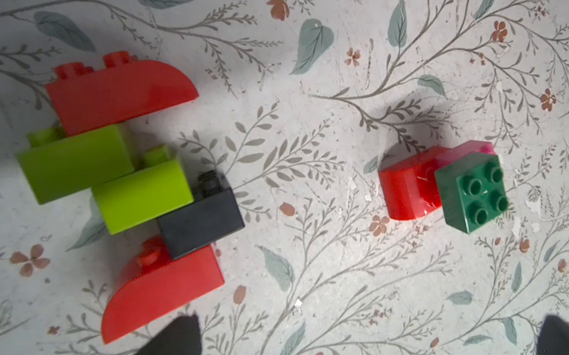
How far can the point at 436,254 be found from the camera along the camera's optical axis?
0.239m

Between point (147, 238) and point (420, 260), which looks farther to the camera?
point (420, 260)

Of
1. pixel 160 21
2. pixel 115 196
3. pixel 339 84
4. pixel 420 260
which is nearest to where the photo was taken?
pixel 115 196

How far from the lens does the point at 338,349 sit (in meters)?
0.229

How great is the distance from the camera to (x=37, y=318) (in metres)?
0.188

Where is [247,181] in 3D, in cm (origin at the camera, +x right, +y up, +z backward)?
(-1.8, -0.1, -19.9)

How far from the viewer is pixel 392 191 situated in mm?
212

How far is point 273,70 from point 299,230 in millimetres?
87

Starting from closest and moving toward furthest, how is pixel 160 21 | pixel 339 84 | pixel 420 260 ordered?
pixel 160 21 → pixel 339 84 → pixel 420 260

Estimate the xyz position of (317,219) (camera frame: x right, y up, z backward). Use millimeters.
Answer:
(21, -23, -212)

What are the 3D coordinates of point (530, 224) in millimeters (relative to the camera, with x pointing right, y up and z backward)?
(205, -39, -260)

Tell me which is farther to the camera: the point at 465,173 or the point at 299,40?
the point at 299,40

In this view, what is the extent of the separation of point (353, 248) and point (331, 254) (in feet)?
0.048

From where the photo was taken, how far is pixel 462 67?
22.0cm

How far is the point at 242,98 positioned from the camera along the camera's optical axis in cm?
19.0

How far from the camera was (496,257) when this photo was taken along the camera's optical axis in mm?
254

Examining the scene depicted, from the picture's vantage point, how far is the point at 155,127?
0.184 metres

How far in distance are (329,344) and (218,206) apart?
11.9 cm

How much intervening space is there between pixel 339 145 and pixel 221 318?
0.109 meters

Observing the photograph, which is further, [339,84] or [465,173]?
[339,84]

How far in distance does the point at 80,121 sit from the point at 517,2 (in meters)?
0.281

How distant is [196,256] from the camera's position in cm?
16.8

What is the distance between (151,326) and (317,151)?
0.381 ft
